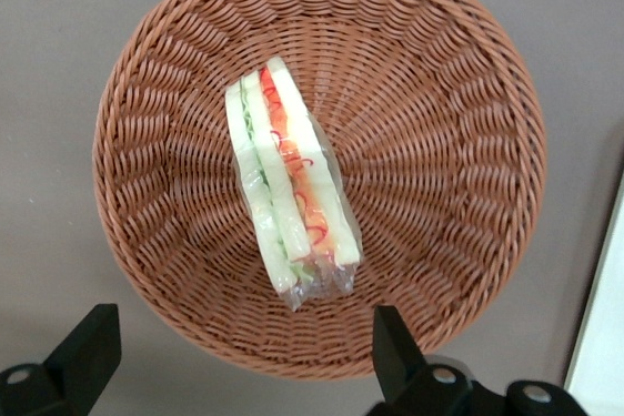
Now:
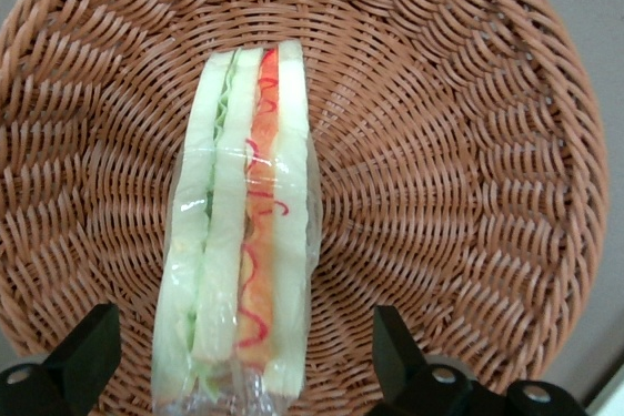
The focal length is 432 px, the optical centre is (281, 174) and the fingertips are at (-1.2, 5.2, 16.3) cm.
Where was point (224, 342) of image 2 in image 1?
[304, 244]
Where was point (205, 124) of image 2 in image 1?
[241, 133]
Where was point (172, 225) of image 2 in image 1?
[247, 199]
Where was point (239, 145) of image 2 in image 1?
[268, 136]
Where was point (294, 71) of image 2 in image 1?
[284, 76]
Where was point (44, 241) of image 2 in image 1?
[168, 257]
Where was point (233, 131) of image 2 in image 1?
[260, 129]
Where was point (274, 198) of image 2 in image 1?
[301, 157]
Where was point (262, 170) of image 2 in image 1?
[287, 145]
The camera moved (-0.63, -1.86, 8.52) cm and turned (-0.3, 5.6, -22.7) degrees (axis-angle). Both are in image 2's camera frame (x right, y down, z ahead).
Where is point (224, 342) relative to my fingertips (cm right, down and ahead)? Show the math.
Match in image 1: (304, 244)
Lens distortion: small
Without the rotation = (304, 244) rotated by (0.3, -5.6, 22.7) degrees = (234, 237)
Disparity in y = 237 - 342 = -105 px
Pixels from centre = 237 - 174 = 63 px
Depth = (focal length * move down - pixels from centre * move ahead) / disparity = (432 * (-1.86) - 63 * 8.52) / (-105) = (-803.52 - 536.76) / (-105) = -1340.28 / (-105) = 12.8 cm
Right of the camera = (x - centre x) * depth / focal length = (224 - 281) * 12.8 / 432 = -1.7 cm
Down from the camera = (y - centre y) * depth / focal length = (342 - 174) * 12.8 / 432 = 5.0 cm
From the fingertips = (right, down, depth) - fingertips = (-1.7, 5.0, 12.8) - (-1.2, 5.2, 16.3) = (-0.5, -0.2, -3.5) cm
Between the fingers? maybe
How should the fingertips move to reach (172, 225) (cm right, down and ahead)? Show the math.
Match in image 1: (247, 199)
Lens distortion: small
Without the rotation = (247, 199) rotated by (0.3, -5.6, 22.7) degrees = (198, 174)
Disparity in y = 174 - 225 = -51 px
Pixels from centre = 174 - 174 = 0 px
Depth = (focal length * move down - pixels from centre * move ahead) / disparity = (432 * (-1.86) - 0 * 8.52) / (-51) = (-803.52 - 0) / (-51) = -803.52 / (-51) = 15.8 cm
Right of the camera = (x - centre x) * depth / focal length = (172 - 281) * 15.8 / 432 = -4.0 cm
Down from the camera = (y - centre y) * depth / focal length = (225 - 174) * 15.8 / 432 = 1.9 cm
From the fingertips = (right, down, depth) - fingertips = (-4.0, 1.9, 15.8) - (-1.2, 5.2, 16.3) = (-2.8, -3.3, -0.5) cm
Between the fingers? no
